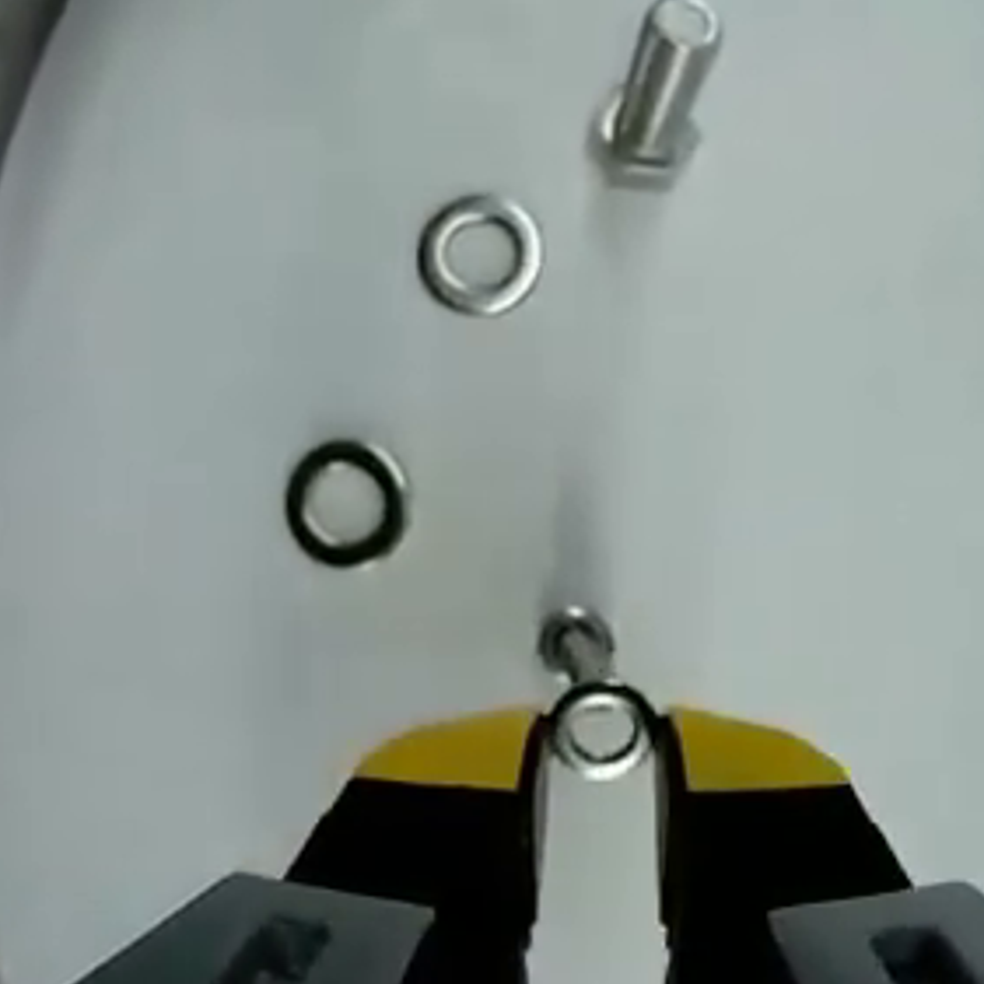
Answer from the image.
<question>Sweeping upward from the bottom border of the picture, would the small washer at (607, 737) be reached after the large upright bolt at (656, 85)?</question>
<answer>No</answer>
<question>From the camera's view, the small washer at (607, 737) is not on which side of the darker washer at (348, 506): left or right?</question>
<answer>Left</answer>
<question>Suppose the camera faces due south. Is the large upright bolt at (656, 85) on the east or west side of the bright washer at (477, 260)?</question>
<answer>West</answer>
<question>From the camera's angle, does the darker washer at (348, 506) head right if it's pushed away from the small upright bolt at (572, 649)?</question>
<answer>No</answer>
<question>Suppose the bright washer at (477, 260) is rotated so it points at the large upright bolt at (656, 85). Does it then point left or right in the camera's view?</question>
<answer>Right</answer>
